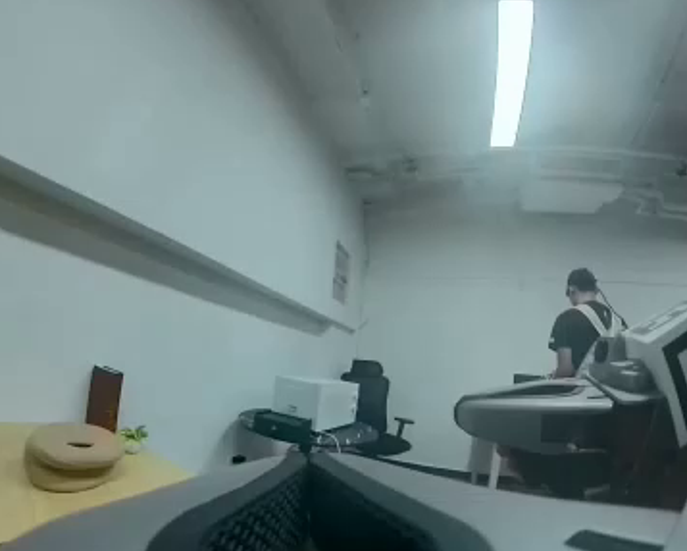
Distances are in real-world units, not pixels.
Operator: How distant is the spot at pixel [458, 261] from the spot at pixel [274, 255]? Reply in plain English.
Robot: The segment joining the spot at pixel [274, 255] and the spot at pixel [458, 261] has a length of 90.7 inches.
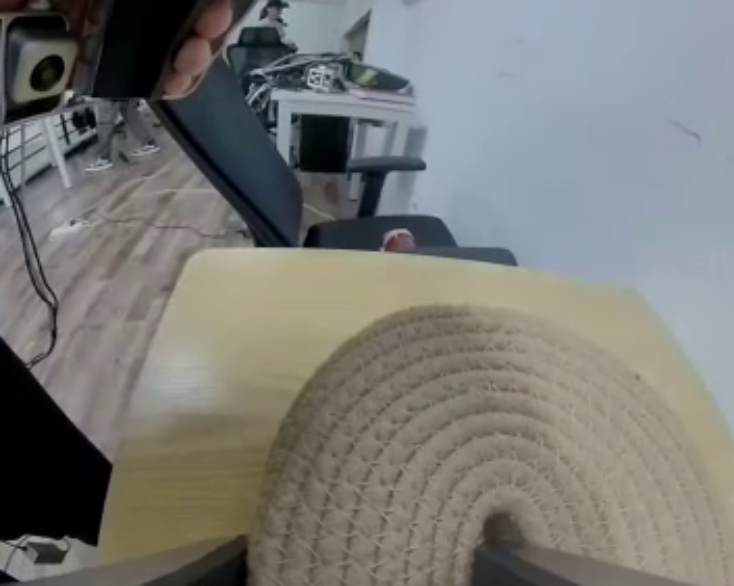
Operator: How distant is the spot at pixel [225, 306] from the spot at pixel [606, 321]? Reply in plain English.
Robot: The segment joining the spot at pixel [606, 321] and the spot at pixel [225, 306] has a length of 16.3 inches.
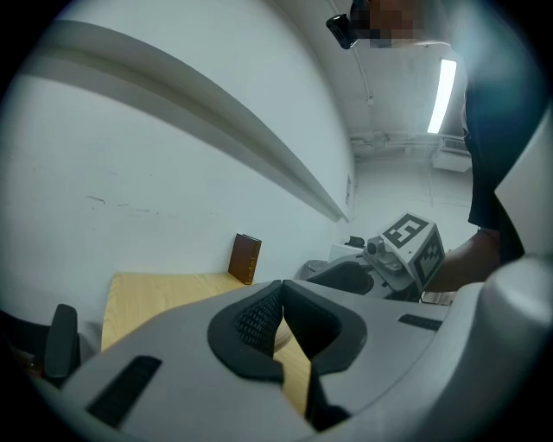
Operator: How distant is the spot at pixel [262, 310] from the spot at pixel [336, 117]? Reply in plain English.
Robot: The segment joining the spot at pixel [336, 117] and the spot at pixel [262, 310] has a length of 86.3 inches.
